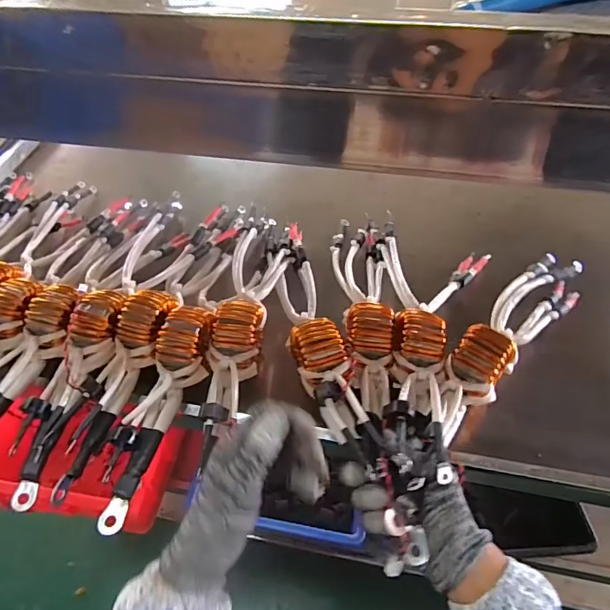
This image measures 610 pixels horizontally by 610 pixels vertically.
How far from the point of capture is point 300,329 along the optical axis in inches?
18.69

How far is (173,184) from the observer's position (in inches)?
36.45

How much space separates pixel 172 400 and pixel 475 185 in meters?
0.604

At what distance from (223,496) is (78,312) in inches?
11.53

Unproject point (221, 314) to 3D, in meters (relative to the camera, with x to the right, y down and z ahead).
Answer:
(-0.092, 0.010, 0.483)

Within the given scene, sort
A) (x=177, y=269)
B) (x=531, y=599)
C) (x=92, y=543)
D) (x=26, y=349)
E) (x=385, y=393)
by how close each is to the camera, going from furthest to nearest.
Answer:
(x=92, y=543), (x=177, y=269), (x=26, y=349), (x=385, y=393), (x=531, y=599)

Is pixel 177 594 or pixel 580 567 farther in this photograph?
pixel 580 567

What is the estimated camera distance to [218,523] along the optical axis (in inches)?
11.99

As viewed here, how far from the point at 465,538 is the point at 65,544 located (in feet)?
4.273

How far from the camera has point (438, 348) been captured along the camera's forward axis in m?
0.459

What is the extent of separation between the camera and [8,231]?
66.9 centimetres

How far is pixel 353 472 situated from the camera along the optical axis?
0.396 metres

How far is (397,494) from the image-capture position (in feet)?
1.247

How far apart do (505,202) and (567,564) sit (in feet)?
2.022

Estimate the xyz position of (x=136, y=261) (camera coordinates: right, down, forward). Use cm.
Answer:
(-22.2, -5.7, 57.7)

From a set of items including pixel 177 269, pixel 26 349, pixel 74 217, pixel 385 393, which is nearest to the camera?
pixel 385 393

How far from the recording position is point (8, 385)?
47.0 cm

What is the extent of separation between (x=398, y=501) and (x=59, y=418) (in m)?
0.336

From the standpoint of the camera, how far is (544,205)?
0.700 meters

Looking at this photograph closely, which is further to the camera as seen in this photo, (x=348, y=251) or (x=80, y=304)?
(x=348, y=251)

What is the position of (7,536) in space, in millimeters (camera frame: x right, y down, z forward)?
(-859, 667, 1276)

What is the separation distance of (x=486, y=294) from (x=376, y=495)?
0.341m
